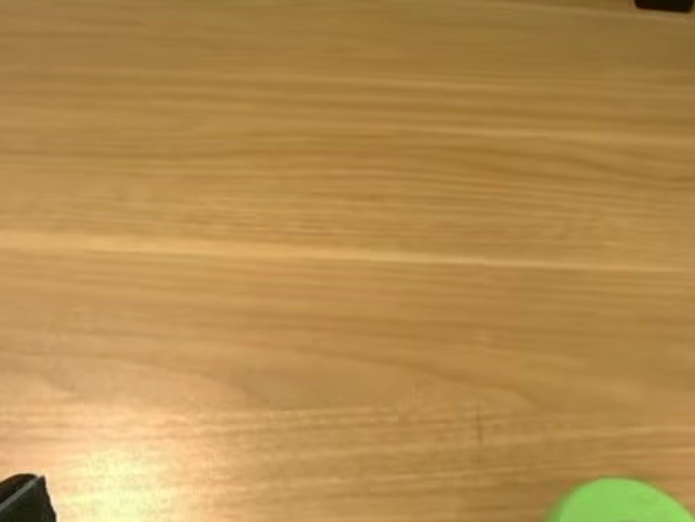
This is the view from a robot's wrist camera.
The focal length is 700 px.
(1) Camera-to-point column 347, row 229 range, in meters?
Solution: 0.323 m
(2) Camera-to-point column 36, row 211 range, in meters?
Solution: 0.317 m
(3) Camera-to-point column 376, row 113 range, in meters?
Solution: 0.399 m
